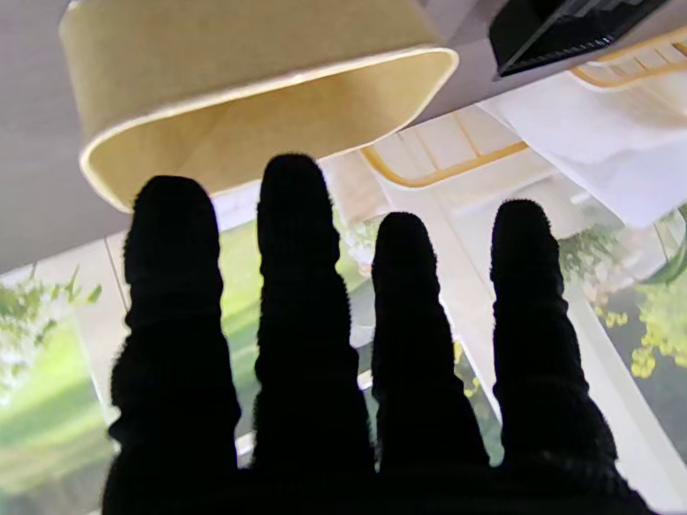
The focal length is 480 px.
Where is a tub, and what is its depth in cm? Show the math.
Position in the image: (245, 64)
Endpoints: (78, 108), (435, 36)
Apparent size = sqrt((435 - 78)**2 + (108 - 36)**2) = 364 px
True size ~ 14.2 cm
Distance from the camera = focal length * true size / apparent size = 480 * 14.2 / 364 = 18.7 cm
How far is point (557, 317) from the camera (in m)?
0.119
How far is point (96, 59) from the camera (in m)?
0.168
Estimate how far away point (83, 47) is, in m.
0.172
